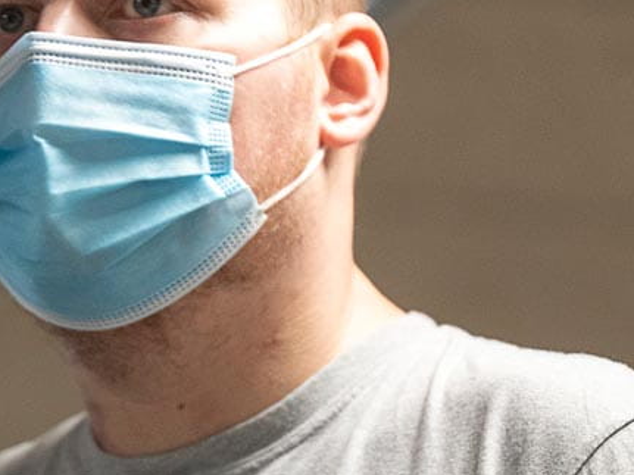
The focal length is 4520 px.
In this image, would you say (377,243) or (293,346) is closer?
(293,346)

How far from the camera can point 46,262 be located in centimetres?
321

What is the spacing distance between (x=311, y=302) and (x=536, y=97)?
244 inches

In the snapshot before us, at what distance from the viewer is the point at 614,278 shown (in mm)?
10921

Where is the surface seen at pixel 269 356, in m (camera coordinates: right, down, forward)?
(-0.03, 0.08, 2.95)

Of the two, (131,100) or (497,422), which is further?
(131,100)

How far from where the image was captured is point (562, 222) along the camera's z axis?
10.3 metres

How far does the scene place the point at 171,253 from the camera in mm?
3168

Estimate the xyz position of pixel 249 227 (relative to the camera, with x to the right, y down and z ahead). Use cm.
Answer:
(-5, -1, 313)

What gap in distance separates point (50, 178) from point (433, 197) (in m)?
6.70

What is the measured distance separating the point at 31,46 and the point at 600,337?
27.8 ft

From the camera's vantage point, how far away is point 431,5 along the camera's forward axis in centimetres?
846

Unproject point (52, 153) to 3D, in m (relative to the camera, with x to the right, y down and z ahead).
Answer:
(-0.19, -0.06, 3.31)

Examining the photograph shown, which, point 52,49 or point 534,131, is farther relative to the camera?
point 534,131

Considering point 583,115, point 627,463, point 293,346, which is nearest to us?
point 627,463

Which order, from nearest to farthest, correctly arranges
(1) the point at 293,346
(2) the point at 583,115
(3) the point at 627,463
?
(3) the point at 627,463 < (1) the point at 293,346 < (2) the point at 583,115

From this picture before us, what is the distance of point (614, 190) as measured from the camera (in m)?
9.98

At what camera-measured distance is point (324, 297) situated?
3027mm

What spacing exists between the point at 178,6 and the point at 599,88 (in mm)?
6044

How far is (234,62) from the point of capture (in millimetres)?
3162

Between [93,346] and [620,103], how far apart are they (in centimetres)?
623

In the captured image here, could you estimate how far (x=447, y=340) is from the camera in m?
2.97

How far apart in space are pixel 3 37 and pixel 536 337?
27.1ft
